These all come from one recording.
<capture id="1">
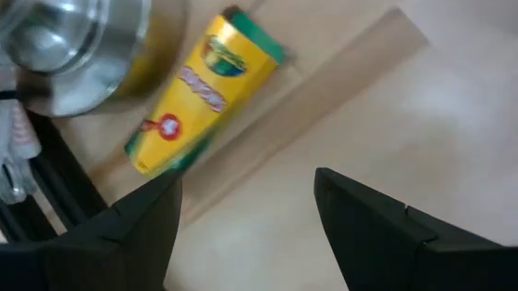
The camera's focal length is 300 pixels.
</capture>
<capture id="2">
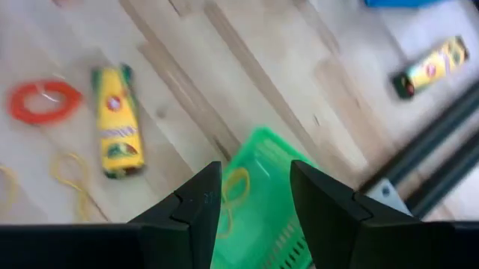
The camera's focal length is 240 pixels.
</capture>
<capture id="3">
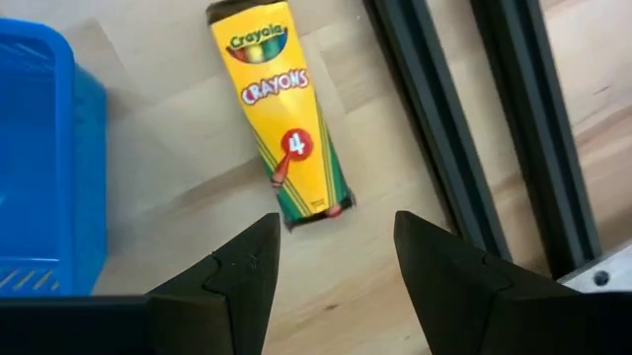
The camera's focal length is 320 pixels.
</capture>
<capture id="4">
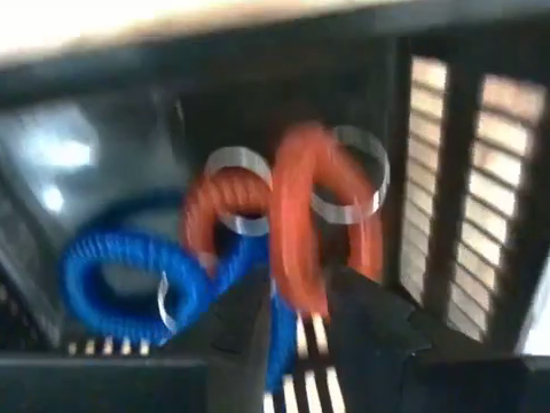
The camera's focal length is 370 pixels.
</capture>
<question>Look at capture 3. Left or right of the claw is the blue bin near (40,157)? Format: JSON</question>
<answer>{"estimate": "left"}</answer>
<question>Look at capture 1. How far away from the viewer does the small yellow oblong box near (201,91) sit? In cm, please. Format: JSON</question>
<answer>{"estimate_cm": 15.6}</answer>
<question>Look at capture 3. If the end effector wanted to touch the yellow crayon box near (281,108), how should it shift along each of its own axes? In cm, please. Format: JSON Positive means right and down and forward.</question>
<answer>{"right_cm": -2.6, "down_cm": -3.3, "forward_cm": 5.3}</answer>
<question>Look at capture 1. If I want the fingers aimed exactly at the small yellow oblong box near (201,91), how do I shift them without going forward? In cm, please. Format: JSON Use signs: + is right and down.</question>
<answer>{"right_cm": -2.2, "down_cm": -1.9}</answer>
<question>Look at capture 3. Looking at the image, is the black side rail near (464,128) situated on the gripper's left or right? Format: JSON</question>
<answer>{"estimate": "right"}</answer>
